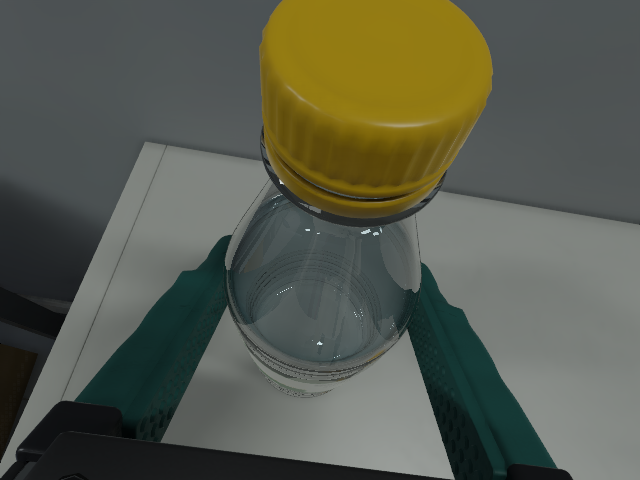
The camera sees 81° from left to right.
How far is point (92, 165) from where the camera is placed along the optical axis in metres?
0.346

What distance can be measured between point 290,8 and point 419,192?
3.1 centimetres

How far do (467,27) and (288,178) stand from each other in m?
0.032

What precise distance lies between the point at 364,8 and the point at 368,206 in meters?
0.027

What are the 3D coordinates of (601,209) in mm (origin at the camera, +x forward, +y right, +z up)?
(296, 222, 24)

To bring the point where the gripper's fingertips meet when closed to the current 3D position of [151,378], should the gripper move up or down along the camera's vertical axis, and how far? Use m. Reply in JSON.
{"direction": "down", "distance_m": 0.019}

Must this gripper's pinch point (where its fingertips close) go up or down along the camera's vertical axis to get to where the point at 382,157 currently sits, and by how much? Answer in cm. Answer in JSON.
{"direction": "up", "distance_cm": 2.1}

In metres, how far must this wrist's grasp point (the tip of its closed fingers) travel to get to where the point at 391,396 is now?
0.116

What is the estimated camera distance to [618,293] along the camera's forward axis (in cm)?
27.7

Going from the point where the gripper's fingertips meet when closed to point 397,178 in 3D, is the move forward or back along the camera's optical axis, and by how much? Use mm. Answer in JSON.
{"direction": "back", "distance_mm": 119}

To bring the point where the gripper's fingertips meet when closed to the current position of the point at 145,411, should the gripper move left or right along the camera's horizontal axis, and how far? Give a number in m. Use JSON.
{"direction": "left", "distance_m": 0.036}

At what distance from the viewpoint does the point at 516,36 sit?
184mm

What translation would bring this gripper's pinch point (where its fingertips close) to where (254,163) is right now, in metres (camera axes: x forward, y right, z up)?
(0.133, -0.054, 0.072)

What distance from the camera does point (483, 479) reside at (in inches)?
2.99

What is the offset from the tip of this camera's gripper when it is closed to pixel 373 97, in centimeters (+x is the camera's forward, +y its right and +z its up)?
(-12.4, 0.5, 2.8)

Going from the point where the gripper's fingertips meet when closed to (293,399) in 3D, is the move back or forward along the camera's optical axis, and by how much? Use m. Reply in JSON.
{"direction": "forward", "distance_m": 0.060}

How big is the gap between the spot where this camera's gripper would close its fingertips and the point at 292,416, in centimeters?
11.1

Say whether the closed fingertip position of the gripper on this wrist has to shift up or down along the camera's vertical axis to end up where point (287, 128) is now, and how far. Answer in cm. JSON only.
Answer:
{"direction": "up", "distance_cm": 2.5}

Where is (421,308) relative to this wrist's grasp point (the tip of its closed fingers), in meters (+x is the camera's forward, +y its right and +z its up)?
(-0.037, 0.034, -0.013)

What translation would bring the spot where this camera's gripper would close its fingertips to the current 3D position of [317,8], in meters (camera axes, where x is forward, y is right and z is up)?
(-0.118, -0.002, 0.042)
